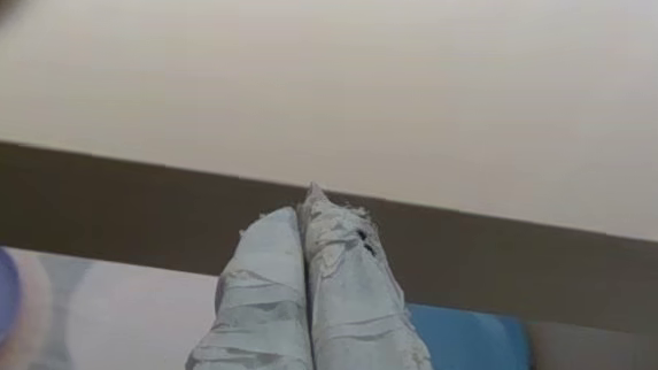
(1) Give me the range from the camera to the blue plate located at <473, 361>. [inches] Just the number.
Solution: 32.2
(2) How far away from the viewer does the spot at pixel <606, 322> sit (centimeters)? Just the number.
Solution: 49.0
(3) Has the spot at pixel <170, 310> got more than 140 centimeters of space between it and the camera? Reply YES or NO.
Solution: NO
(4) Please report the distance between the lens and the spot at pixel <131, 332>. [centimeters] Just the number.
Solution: 74.5
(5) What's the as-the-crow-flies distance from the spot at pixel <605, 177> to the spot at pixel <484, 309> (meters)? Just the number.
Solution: 0.102
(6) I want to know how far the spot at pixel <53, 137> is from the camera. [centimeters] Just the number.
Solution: 34.9
